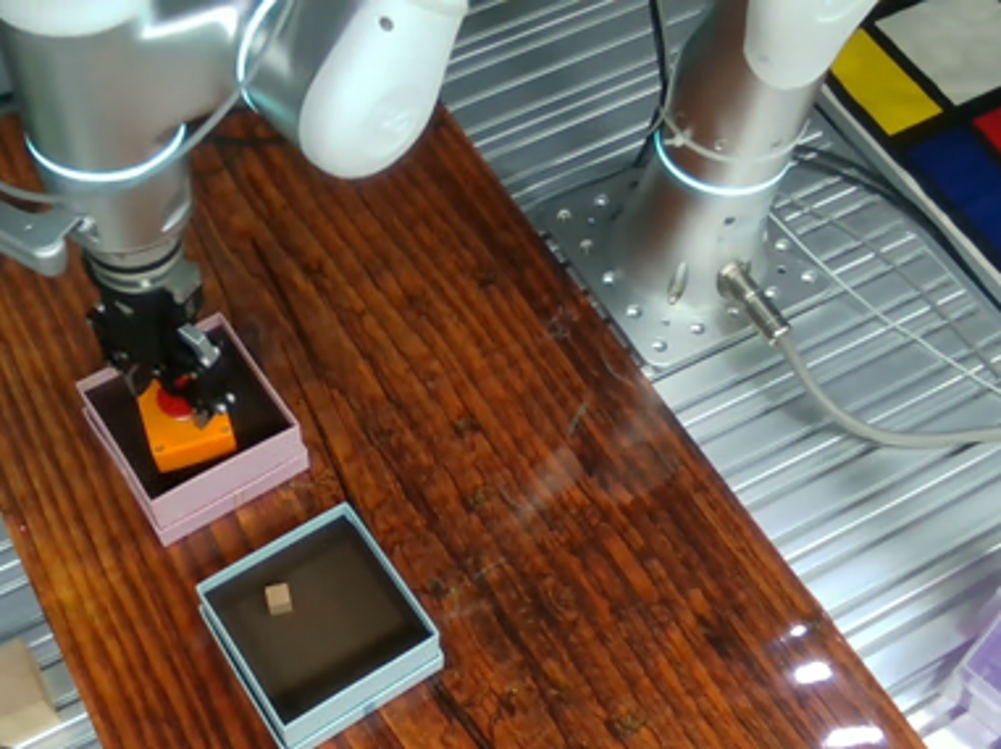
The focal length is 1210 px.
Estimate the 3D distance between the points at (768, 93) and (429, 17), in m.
0.407
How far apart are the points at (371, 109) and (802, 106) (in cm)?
47.8
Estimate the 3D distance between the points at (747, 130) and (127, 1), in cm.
56.0
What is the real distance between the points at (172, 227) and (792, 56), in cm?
49.8
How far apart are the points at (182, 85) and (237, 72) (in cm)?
3.4
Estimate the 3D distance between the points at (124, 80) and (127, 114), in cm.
2.5
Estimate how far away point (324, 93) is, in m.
0.690
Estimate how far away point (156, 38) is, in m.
0.692
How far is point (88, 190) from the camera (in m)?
0.768
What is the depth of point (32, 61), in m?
0.685
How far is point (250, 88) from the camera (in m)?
0.729
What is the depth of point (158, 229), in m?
0.814
